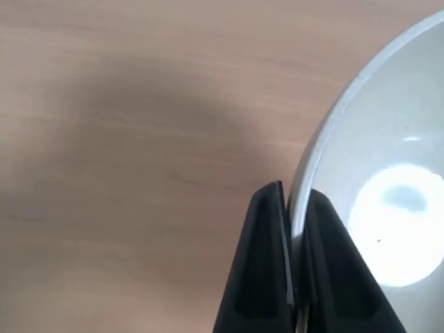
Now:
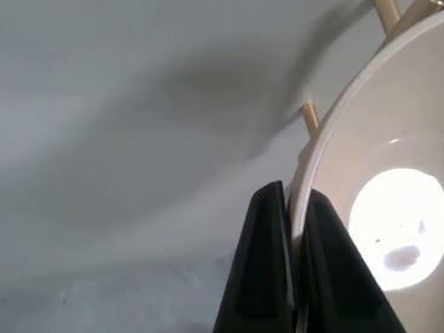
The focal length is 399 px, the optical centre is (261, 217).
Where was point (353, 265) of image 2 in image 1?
on the gripper
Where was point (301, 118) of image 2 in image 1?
out of view
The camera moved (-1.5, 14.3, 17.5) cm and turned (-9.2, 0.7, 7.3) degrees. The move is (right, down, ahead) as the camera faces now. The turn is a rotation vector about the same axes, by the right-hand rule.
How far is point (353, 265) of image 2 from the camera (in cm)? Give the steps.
Same point in image 1: it moves with the camera, so can't triangulate
Estimated depth ≈ 8.8 cm
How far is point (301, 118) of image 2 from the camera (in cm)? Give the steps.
Same point in image 1: out of view, so can't triangulate
Estimated depth ≈ 27.7 cm
